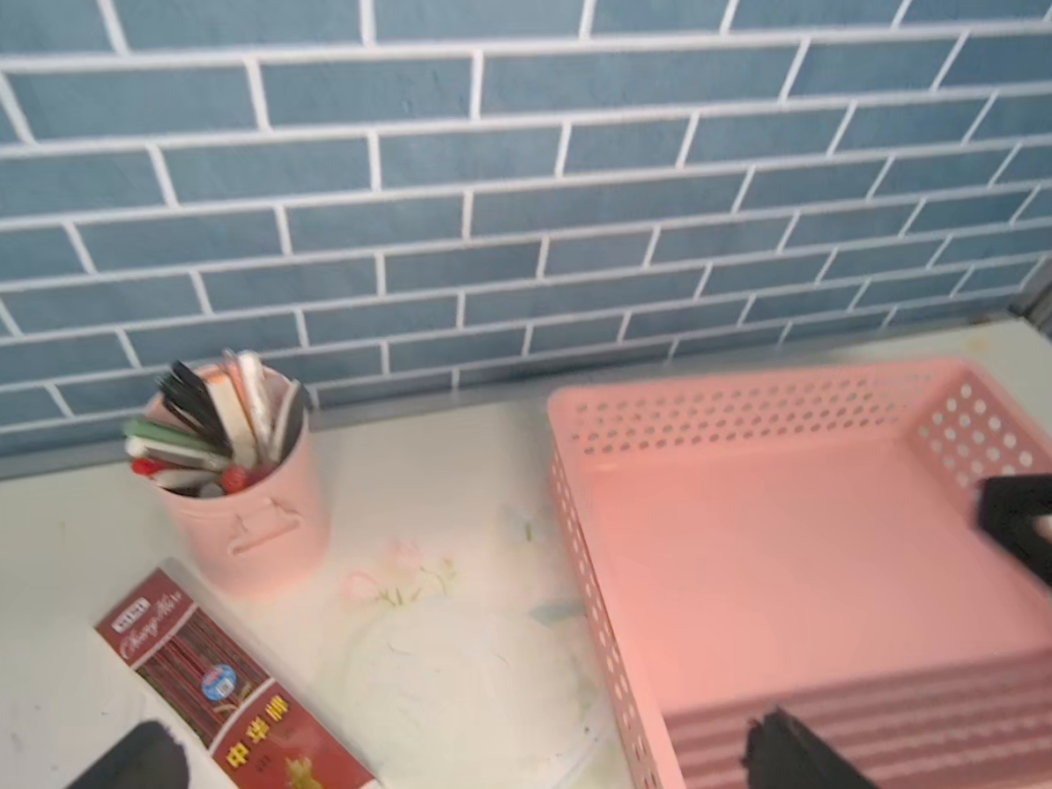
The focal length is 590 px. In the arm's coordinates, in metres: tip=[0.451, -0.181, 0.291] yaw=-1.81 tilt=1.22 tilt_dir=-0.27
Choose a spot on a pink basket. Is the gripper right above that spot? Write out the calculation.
Pink basket: pixel (789, 566)
Spot straight below the gripper: below the image
Offset right in the image: about 0.256 m
Offset up in the image: about 0.174 m
Image right, in the arm's axes = (cos(yaw), sin(yaw)) = (cos(-1.81), sin(-1.81)) = (-0.237, -0.972)
Image up, in the arm's axes = (-sin(yaw), cos(yaw)) = (0.972, -0.237)
Move = offset right * image right + offset up * image up = 0.256 * (-0.237, -0.972) + 0.174 * (0.972, -0.237) = (0.108, -0.290) m
Target = tip + move = (0.451, -0.181) + (0.108, -0.290) = (0.559, -0.471) m
Distance to move = sqrt(0.108^2 + (-0.290)^2) = 0.309 m
Lined up (within 0.02 m)? 0.309 >= 0.02, so no
